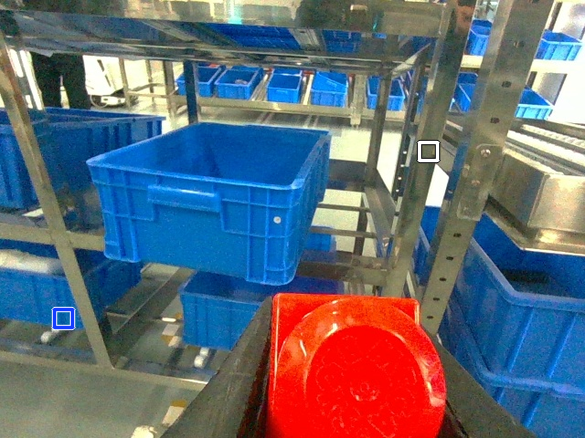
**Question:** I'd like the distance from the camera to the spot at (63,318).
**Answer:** About 40.4in

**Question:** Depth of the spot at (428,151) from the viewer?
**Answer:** About 21.1in

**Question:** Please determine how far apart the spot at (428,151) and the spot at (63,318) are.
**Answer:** About 41.0in

